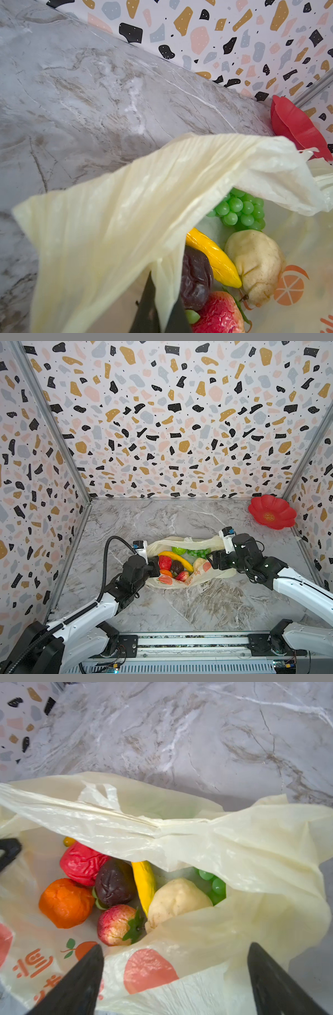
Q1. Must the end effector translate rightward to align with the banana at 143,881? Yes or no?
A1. no

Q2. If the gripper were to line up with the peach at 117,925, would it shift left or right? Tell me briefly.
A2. Confirmed: left.

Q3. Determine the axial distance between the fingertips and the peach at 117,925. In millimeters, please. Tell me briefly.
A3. I'd say 99 mm.

